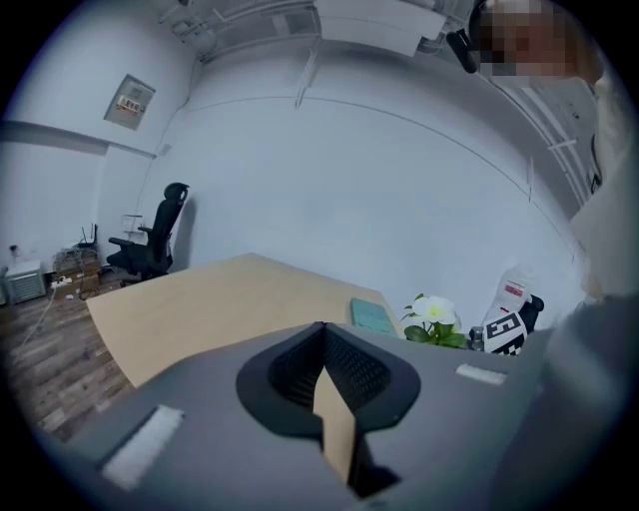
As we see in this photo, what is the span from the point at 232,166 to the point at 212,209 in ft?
1.36

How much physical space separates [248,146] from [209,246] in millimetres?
940

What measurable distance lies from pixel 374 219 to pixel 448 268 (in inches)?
27.93

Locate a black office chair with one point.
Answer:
(151, 240)

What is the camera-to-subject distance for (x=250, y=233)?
1123 millimetres

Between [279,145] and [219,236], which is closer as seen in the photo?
[279,145]

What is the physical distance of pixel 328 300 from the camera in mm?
688

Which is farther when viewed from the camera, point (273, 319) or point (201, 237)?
point (201, 237)

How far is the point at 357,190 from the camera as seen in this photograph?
3.174 feet

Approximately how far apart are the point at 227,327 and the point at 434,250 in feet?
4.14

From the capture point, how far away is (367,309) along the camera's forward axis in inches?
24.14

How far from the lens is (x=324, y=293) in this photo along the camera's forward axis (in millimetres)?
755

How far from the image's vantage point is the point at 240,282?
604 mm

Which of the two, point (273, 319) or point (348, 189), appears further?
point (348, 189)

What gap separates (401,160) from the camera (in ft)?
2.92

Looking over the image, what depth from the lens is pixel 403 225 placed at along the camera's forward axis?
0.96 metres

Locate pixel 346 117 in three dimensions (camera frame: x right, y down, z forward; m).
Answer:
(0.201, -1.018, 0.890)

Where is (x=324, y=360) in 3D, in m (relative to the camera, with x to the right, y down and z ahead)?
(0.004, 0.080, 0.097)
